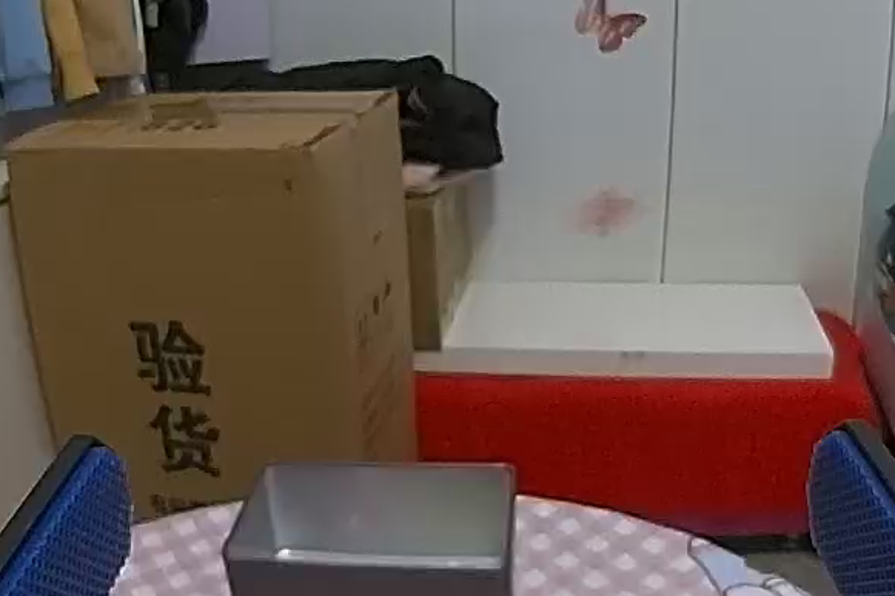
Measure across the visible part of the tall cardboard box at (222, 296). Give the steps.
Actual size ~ 52.0 cm
Endpoints: (29, 323), (405, 271)
Size in pixels = sqrt((405 - 29)**2 + (323 - 271)**2) = 380 px
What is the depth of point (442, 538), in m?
0.525
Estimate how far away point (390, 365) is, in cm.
130.6
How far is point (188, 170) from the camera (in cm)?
105.8
